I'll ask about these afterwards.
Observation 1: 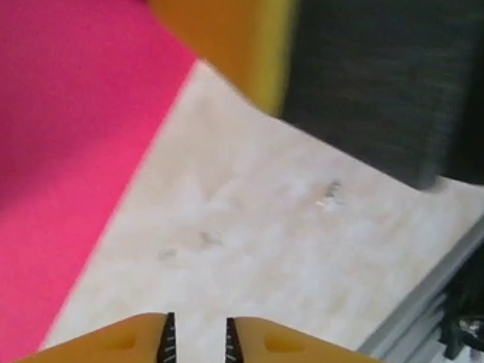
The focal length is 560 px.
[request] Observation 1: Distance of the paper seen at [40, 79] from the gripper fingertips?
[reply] 59 mm
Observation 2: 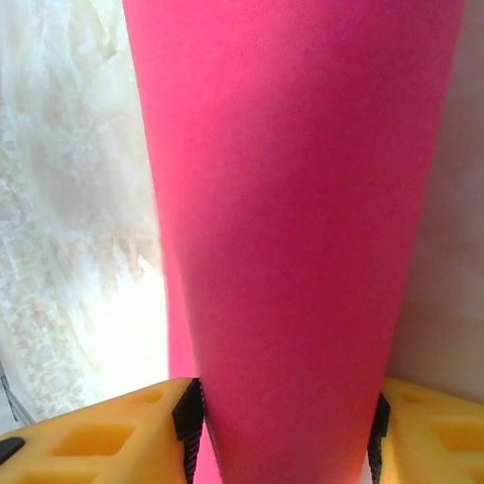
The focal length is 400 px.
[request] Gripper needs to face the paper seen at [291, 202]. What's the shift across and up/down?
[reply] right by 1 mm, up by 52 mm
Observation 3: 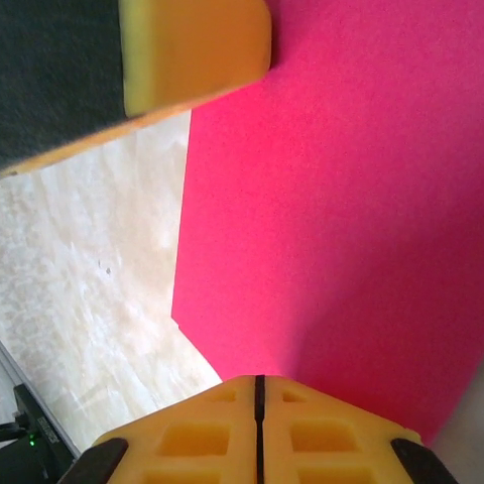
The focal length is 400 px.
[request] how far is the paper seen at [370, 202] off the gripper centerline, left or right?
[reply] right by 22 mm
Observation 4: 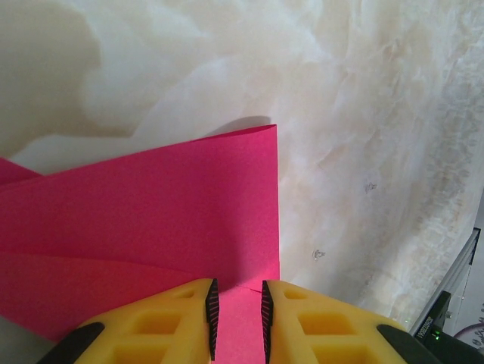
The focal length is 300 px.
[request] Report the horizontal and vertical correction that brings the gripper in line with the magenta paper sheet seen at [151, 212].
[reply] left by 22 mm, up by 34 mm
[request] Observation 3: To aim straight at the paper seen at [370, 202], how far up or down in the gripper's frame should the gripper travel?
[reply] up by 45 mm
